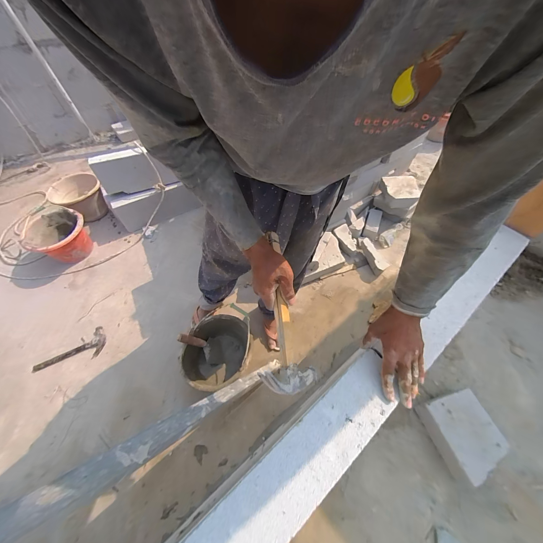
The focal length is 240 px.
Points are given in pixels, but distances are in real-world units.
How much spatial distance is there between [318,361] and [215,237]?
74.2 centimetres

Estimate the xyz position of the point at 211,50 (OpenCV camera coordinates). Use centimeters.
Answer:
(-4.3, -15.7, 16.8)

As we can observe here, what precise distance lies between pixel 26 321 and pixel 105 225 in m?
0.673

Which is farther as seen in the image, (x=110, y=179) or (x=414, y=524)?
(x=110, y=179)

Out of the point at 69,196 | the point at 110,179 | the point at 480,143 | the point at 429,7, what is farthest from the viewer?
the point at 69,196

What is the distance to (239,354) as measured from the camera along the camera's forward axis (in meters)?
1.034

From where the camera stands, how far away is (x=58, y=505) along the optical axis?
0.254 meters

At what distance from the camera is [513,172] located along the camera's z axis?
0.783ft

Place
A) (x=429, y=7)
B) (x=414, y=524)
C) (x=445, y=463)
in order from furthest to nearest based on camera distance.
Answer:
(x=445, y=463)
(x=414, y=524)
(x=429, y=7)

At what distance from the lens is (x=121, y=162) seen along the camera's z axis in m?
1.259

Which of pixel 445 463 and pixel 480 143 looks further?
pixel 445 463

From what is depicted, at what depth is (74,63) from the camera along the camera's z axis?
1.900 meters

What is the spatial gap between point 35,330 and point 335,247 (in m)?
1.618

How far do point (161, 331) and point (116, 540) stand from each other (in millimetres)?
705

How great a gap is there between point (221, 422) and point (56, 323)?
0.974 metres

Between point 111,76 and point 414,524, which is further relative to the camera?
point 414,524

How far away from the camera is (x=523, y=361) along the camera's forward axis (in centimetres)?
110.5

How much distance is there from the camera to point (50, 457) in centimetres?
88.8

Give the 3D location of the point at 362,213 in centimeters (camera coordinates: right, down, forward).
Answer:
(60.0, -38.1, 156.2)

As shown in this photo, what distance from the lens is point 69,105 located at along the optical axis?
1937 mm

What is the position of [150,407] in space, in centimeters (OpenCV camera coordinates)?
(-50.4, 56.5, 98.4)

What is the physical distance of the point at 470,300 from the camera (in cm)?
56.8

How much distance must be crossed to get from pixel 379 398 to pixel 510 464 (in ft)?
3.144
